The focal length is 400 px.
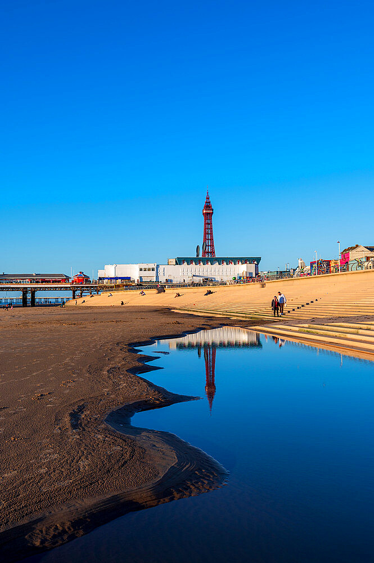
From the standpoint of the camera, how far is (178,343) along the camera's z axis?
17.9 metres

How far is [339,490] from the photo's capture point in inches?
169

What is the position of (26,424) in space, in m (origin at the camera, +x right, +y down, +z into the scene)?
(-2.58, 2.29, 6.34)

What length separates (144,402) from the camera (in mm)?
8055

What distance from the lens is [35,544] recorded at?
3383 mm

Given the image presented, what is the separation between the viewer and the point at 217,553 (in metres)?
3.30

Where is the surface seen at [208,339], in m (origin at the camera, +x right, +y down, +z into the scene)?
(1.04, 2.76, 18.75)

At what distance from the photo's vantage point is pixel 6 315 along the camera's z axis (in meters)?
47.9

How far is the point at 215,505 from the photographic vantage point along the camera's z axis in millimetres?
4016

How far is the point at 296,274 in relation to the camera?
166 feet

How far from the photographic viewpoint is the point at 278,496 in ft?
13.6

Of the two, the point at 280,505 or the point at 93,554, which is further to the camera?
the point at 280,505

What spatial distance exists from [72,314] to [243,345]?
32119mm

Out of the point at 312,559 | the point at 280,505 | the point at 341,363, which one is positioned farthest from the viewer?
the point at 341,363

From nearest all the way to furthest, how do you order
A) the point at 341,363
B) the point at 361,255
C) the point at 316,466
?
the point at 316,466 < the point at 341,363 < the point at 361,255

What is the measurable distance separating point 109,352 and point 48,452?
8.91 metres

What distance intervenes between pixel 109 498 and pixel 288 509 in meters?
1.82

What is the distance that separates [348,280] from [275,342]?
70.3 ft

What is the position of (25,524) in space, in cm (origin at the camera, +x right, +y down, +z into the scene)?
(-147, 221, 359)

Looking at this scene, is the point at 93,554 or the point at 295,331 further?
the point at 295,331

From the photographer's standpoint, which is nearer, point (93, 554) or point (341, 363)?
point (93, 554)

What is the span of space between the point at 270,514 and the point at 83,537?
5.75ft

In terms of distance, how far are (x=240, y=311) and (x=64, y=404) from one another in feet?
98.6
